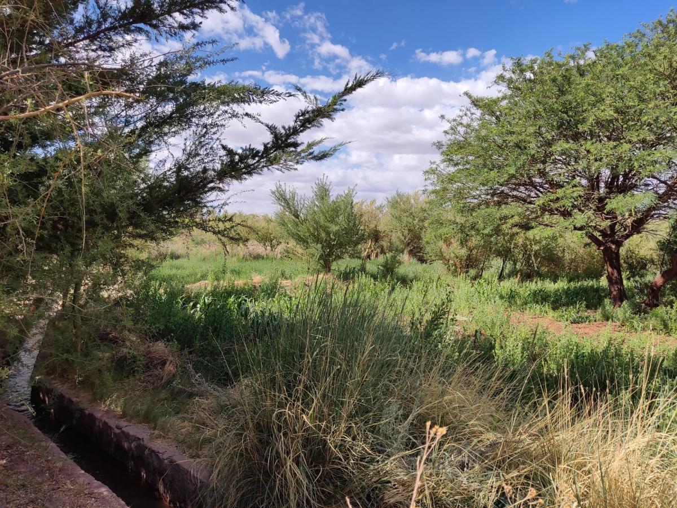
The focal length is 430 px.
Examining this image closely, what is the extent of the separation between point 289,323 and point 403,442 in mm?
1134

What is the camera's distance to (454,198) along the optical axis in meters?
9.02

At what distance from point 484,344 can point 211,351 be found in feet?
9.87

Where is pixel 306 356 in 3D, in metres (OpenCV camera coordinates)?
(-0.20, 0.63, 2.63)

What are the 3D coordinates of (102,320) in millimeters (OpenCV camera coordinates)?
(-1993, 566, 3623)

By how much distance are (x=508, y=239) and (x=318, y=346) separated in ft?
35.2

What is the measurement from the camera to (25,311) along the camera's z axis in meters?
2.91

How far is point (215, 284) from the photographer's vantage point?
26.0 feet

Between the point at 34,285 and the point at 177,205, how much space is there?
204 cm

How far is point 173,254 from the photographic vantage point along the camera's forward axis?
18109 mm

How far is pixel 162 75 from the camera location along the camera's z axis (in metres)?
4.38

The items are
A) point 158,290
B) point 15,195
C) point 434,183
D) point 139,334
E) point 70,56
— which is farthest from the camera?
point 434,183

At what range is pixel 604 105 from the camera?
21.8ft

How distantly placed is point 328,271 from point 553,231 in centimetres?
666

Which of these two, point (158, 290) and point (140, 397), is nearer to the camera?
point (140, 397)

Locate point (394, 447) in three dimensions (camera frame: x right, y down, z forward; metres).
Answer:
(0.30, 1.05, 2.32)

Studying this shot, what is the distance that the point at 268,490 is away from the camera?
238 cm

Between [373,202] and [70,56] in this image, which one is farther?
[373,202]

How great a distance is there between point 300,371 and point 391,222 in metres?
18.9

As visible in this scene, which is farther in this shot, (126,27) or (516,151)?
(516,151)

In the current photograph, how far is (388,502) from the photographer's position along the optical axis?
2.16 meters

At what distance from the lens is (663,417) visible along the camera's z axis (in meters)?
2.99

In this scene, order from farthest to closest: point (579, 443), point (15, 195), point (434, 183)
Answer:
point (434, 183), point (15, 195), point (579, 443)
